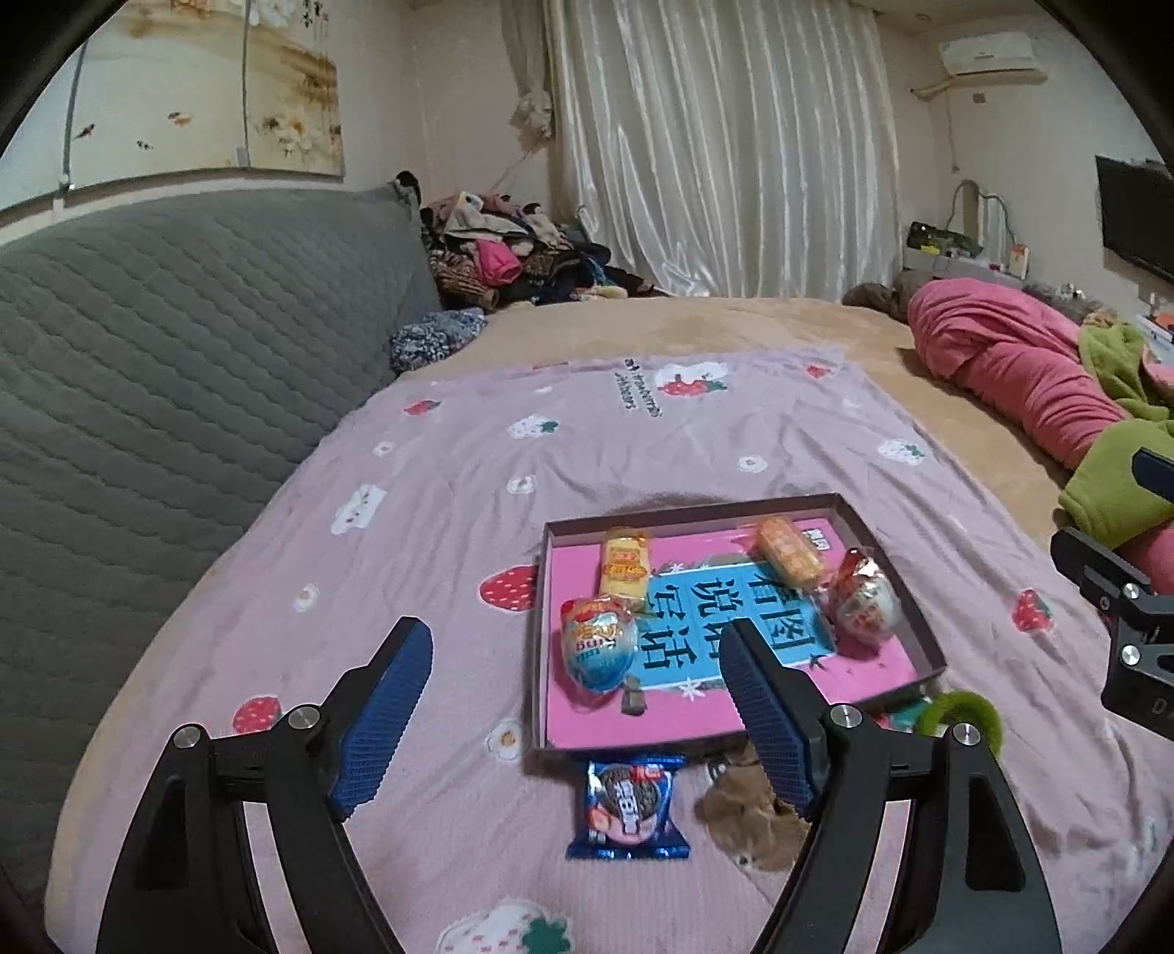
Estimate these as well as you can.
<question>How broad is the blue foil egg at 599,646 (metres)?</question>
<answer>0.053 metres</answer>
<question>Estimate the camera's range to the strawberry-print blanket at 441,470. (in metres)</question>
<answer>0.574 metres or so.</answer>
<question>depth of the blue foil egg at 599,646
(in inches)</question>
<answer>Approximately 11.5 inches.</answer>
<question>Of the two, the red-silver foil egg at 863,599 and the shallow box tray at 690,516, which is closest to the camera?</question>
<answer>The closer one is the red-silver foil egg.</answer>
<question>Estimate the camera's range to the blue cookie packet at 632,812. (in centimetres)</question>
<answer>Its depth is about 21.8 centimetres.</answer>
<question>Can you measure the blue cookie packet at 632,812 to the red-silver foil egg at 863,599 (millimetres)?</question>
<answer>Close to 222 millimetres.</answer>
